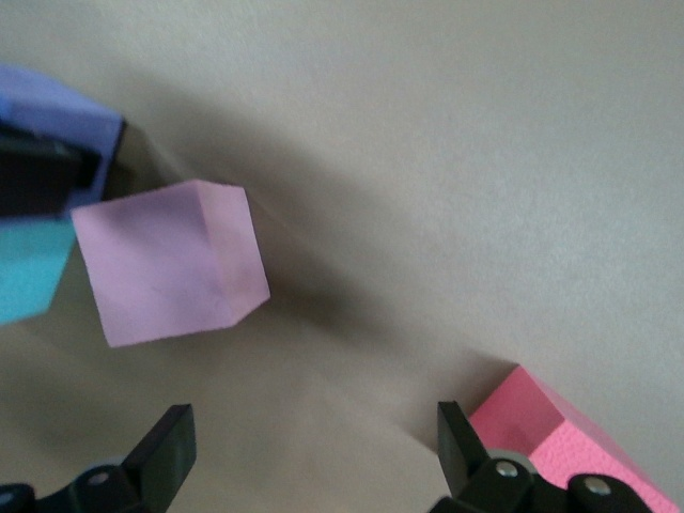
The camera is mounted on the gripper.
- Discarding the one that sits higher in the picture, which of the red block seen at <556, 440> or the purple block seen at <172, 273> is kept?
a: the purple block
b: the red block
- b
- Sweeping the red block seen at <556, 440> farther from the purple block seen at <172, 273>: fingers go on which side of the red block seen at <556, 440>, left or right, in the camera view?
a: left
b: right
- a
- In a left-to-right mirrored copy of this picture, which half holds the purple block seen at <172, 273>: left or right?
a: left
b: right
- b
